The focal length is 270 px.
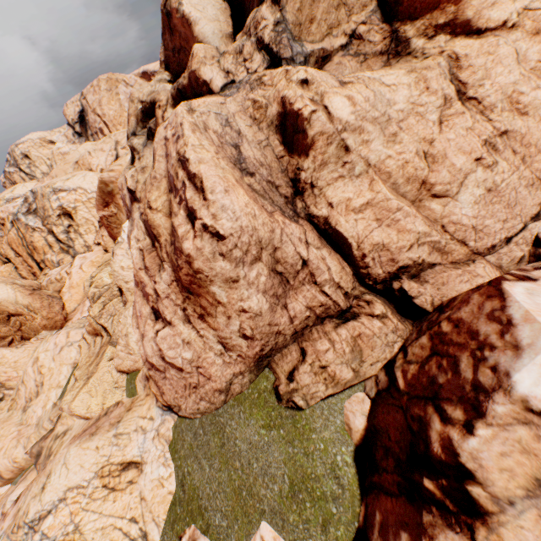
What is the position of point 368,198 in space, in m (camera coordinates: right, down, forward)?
(2.00, -1.48, 5.55)

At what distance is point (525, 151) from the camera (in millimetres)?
5074

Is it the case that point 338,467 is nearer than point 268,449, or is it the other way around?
point 338,467

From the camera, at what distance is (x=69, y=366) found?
14070mm

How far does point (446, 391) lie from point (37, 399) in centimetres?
1796

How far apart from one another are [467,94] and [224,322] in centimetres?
658

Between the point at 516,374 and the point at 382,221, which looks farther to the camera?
the point at 382,221

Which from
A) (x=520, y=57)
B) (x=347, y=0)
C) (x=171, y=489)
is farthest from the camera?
(x=171, y=489)

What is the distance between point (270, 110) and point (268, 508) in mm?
8301

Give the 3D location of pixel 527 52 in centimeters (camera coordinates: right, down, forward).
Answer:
(466, -395, 491)

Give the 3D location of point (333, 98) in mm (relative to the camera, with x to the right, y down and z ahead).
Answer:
(1227, -3351, 5270)

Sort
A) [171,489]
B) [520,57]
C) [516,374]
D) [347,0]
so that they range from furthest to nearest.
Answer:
[171,489] → [347,0] → [520,57] → [516,374]

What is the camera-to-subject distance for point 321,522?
5043 mm

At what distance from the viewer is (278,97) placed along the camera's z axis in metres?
5.70

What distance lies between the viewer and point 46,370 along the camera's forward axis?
562 inches

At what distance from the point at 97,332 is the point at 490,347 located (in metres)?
12.9

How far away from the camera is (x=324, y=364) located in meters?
5.74

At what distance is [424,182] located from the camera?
5.40 meters

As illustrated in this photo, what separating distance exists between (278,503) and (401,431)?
9.69 feet

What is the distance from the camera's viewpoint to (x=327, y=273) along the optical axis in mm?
5777

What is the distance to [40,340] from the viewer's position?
79.0 feet

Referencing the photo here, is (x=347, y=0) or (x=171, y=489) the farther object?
(x=171, y=489)

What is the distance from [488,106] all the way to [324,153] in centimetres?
311
